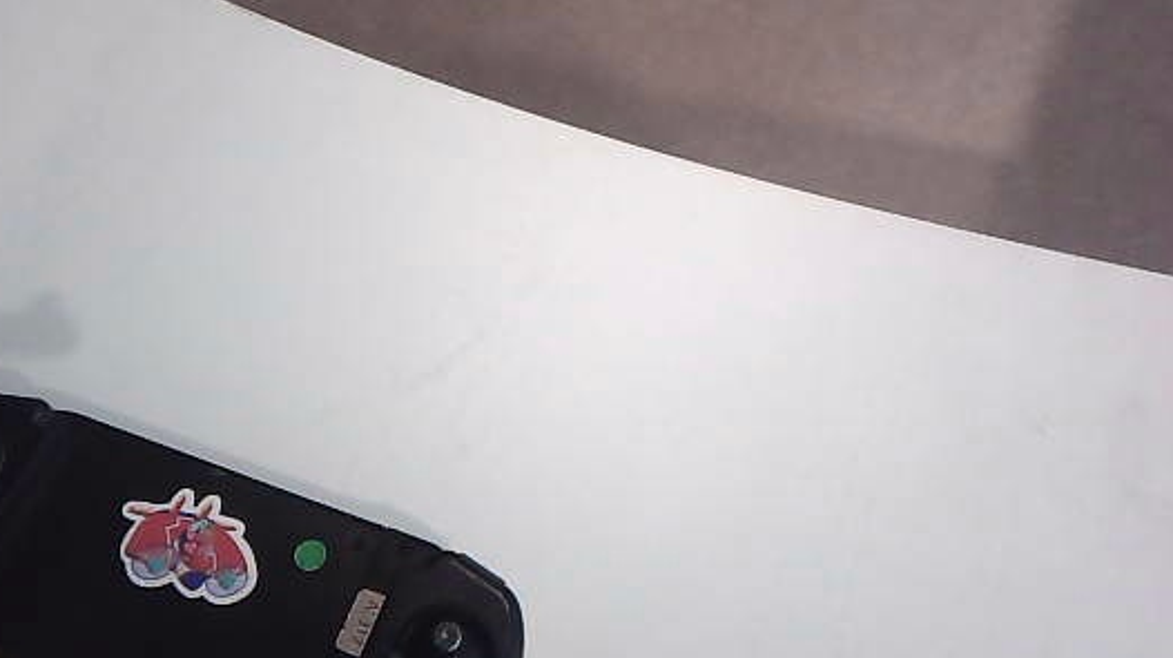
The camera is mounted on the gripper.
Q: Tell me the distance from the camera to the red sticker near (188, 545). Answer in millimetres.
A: About 326 mm.
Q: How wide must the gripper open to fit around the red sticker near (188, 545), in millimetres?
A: About 30 mm.
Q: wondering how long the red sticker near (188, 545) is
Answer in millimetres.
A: About 43 mm.
